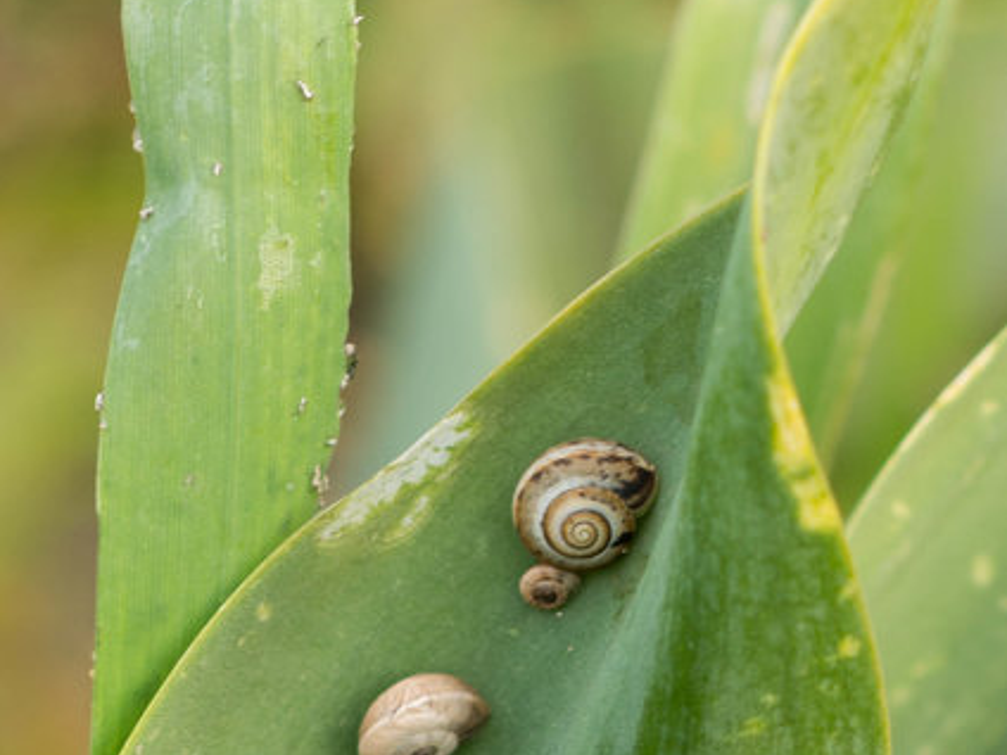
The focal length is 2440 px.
Prompt: i need the depth for the surface at (549,457)
1. 11.1 centimeters
2. 21.8 centimeters
Response: 2

Prompt: How far does the snail shell at (583,502) lie from the point of view of this shot?
1. 21.7 centimeters
2. 14.3 centimeters
Response: 1

Prompt: What's the camera depth reading for the surface at (331,608)?
1. 38.1 centimeters
2. 22.3 centimeters
3. 7.6 centimeters
4. 13.1 centimeters
Response: 2

Prompt: Depth estimate for the surface at (397,701), please.
1. 22.2 centimeters
2. 15.2 centimeters
Response: 1

Prompt: Let me know the depth of the surface at (801,642).
1. 20.9 centimeters
2. 32.5 centimeters
3. 78.3 centimeters
4. 50.4 centimeters
Response: 1

Prompt: what is distance between the snail shell at (583,502) and the surface at (331,608)
1. 4.4 centimeters
2. 2.5 centimeters
Response: 2

